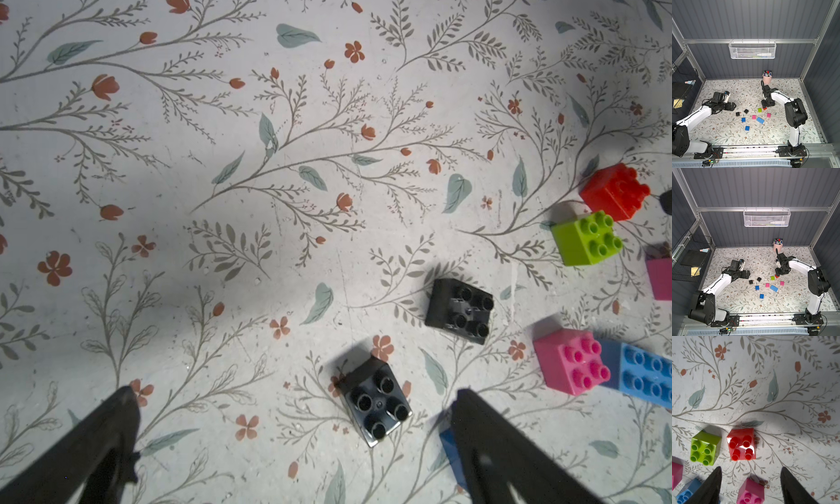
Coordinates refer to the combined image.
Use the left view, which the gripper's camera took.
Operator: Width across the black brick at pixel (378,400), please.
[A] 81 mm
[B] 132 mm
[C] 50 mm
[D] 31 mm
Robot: D
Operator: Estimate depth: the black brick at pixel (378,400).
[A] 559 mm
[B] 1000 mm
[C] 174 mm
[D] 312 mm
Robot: C
